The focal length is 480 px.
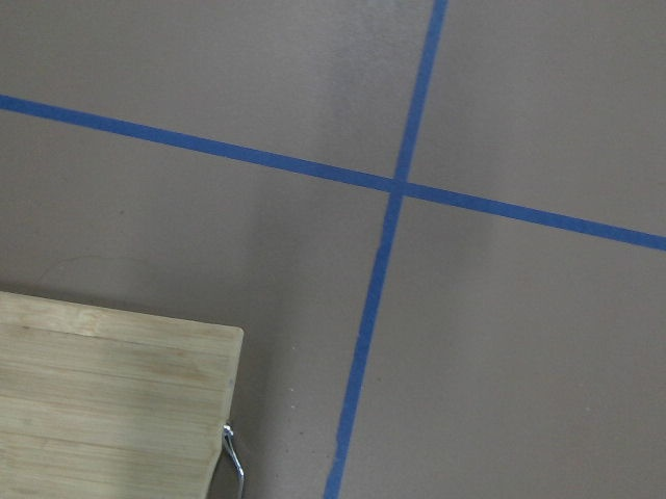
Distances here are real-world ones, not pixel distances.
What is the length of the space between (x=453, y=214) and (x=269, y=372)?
188mm

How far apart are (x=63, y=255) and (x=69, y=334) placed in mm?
64

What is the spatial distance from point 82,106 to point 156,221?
0.339ft

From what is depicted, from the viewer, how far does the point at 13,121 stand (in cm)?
35.9

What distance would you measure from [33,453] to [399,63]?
0.39 metres

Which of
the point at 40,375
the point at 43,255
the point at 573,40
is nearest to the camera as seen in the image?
the point at 40,375

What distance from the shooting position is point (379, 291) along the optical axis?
1.222ft

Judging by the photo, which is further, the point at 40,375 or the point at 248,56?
the point at 248,56

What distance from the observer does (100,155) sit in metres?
0.36

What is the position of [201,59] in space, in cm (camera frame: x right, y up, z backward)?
(-10.1, 14.4, -36.7)

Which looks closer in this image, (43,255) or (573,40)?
(43,255)

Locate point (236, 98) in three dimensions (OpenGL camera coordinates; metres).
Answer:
(-0.074, 0.115, -0.368)

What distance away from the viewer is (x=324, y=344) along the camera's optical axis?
370 mm

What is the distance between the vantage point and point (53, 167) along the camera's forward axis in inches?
14.17

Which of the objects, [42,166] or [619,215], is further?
[619,215]

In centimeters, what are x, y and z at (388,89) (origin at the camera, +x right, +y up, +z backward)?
(4.3, 12.3, -37.4)

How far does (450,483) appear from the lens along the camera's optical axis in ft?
1.23

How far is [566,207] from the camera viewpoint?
0.38 meters

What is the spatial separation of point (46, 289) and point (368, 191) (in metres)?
0.25

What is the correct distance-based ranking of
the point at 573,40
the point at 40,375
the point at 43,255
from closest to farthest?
the point at 40,375
the point at 43,255
the point at 573,40

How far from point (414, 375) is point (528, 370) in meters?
0.09

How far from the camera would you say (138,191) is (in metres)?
0.36

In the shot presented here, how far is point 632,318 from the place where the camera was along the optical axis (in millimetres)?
383
